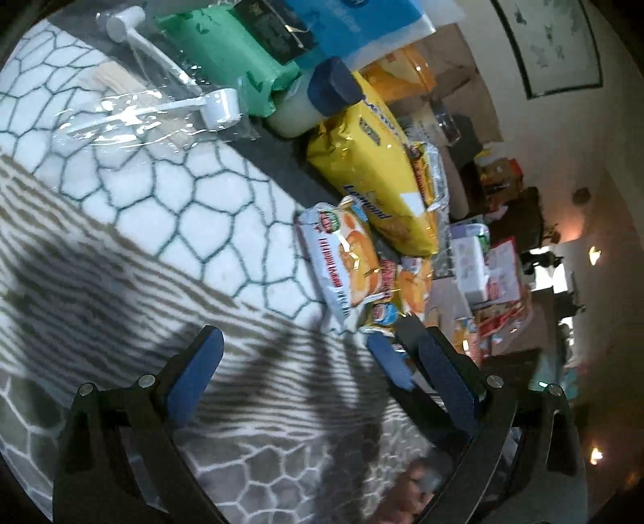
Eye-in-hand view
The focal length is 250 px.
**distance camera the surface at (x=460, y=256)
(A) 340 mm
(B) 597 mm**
(B) 597 mm

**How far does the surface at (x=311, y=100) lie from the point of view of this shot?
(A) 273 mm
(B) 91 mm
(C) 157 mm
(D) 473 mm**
(C) 157 mm

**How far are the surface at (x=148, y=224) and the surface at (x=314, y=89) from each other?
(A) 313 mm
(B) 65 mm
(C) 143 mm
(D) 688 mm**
(C) 143 mm

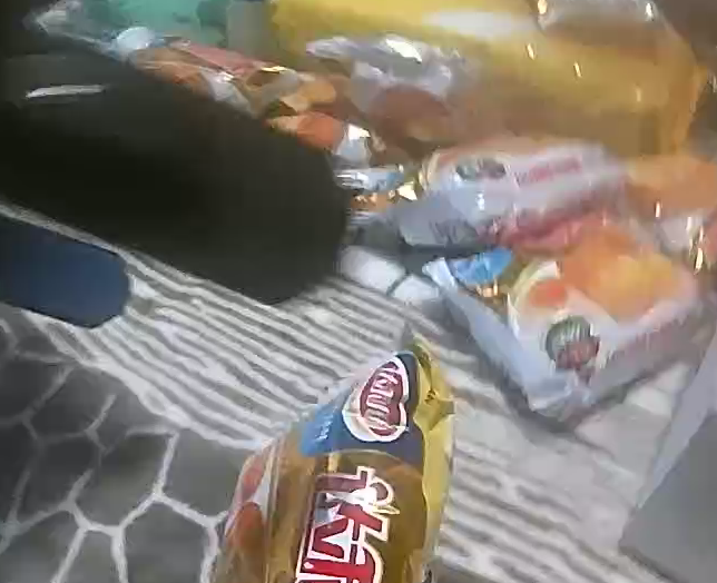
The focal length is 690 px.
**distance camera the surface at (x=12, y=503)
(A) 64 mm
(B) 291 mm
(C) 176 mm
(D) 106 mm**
(C) 176 mm

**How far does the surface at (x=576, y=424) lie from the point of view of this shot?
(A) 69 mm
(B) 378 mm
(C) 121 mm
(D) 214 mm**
(D) 214 mm

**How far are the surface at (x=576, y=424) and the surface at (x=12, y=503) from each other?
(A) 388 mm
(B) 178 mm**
(B) 178 mm

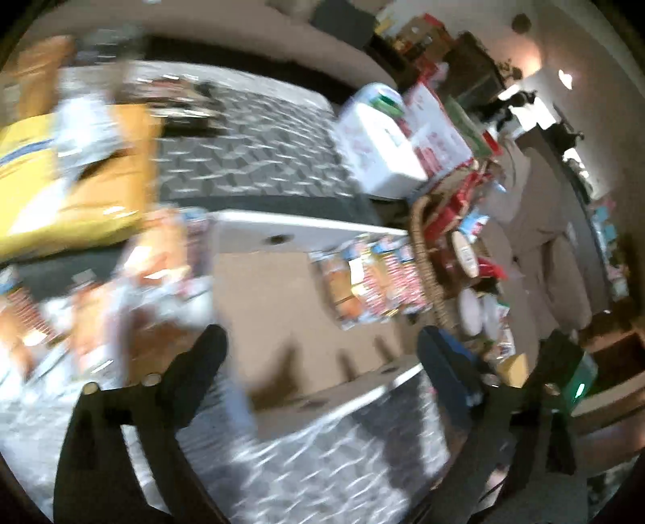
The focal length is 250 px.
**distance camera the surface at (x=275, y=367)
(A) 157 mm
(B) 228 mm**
(B) 228 mm

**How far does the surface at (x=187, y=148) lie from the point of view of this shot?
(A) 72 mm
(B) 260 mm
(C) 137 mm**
(B) 260 mm

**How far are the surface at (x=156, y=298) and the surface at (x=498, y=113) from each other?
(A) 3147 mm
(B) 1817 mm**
(A) 3147 mm

